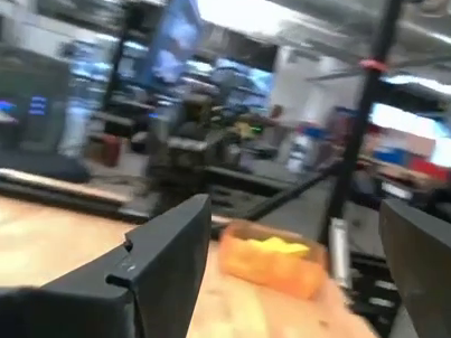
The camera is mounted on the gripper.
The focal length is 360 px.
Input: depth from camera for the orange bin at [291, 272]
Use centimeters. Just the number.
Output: 61.7
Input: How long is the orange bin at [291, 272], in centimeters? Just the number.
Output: 19.4
